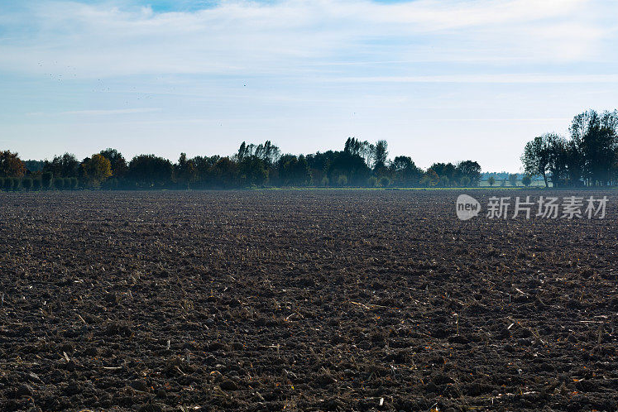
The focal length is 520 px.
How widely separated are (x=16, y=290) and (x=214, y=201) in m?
43.7

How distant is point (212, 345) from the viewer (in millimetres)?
8907

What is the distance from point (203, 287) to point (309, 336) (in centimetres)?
476

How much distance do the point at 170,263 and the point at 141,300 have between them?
480cm

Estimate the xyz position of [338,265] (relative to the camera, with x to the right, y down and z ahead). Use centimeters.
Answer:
(93, 187, 1623)

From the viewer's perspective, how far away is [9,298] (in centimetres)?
1210

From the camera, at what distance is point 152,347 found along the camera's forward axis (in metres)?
8.90

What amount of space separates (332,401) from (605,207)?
43.2 meters

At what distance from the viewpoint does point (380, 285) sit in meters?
13.5

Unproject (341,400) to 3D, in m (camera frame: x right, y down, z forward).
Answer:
(0.42, 2.55, 6.83)

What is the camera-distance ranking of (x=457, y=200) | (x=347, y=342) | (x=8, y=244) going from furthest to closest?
(x=457, y=200)
(x=8, y=244)
(x=347, y=342)

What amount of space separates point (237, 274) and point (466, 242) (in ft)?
33.4

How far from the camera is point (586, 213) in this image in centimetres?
3617

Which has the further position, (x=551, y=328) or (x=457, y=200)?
(x=457, y=200)

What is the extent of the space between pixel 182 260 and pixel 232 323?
24.4ft

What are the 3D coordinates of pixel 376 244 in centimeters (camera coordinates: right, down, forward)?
(265, 152, 2055)

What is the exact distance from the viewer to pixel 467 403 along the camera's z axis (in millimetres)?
6667

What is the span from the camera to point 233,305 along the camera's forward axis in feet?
38.3

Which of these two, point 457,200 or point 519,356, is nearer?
point 519,356

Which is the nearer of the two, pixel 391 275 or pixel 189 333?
pixel 189 333

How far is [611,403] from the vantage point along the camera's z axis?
651 centimetres

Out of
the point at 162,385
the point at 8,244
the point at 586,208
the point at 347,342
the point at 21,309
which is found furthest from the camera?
the point at 586,208

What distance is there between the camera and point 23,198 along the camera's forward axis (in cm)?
6160
